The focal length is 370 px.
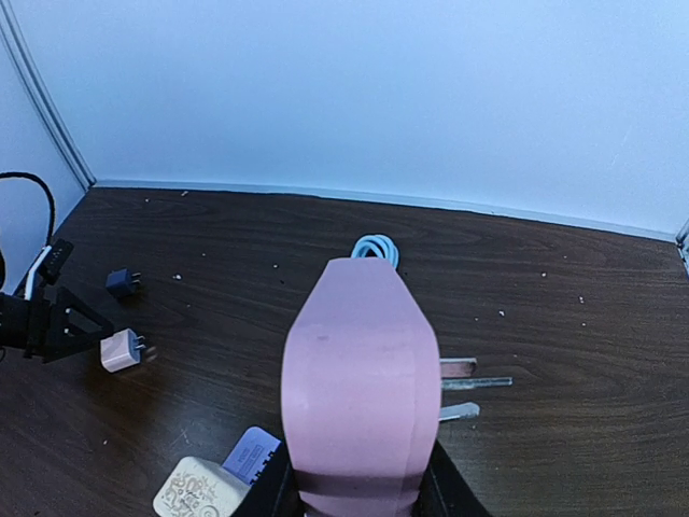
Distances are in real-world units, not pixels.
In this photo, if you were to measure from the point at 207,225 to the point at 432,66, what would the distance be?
0.382m

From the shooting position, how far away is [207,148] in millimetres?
542

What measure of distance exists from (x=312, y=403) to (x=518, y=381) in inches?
13.42

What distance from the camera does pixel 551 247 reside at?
444mm

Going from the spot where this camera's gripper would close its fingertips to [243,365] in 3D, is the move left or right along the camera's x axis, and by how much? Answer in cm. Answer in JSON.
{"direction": "left", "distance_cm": 11.6}

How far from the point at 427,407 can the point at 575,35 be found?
436 millimetres

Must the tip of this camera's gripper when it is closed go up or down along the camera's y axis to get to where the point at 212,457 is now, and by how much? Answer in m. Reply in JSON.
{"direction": "down", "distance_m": 0.144}

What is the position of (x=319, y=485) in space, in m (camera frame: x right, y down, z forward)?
(-0.007, 0.051, 0.071)

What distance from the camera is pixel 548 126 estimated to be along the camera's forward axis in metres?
0.398

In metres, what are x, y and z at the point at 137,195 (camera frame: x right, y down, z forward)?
(-0.392, -0.112, 0.590)

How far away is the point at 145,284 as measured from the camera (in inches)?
17.87

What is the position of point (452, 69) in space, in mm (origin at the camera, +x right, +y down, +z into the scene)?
(121, -219, 379)

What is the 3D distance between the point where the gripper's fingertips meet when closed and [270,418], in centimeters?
27.5

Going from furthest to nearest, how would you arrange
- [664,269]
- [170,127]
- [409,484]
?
[170,127]
[664,269]
[409,484]

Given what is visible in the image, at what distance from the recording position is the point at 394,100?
42.7cm

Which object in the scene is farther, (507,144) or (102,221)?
(102,221)

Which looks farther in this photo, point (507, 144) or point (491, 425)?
point (507, 144)

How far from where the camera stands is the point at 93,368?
372mm

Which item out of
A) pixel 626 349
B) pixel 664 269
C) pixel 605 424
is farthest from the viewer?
pixel 664 269

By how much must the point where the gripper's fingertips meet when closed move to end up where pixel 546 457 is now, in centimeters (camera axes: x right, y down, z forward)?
(18.8, 13.9, 18.8)

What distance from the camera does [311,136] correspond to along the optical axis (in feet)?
1.610

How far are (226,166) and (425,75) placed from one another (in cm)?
34.4

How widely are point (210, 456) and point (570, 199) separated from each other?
56.5 cm

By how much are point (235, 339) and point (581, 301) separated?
0.418m

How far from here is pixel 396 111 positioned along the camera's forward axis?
1.435ft

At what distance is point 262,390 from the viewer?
1.157 feet

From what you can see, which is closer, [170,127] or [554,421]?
[554,421]
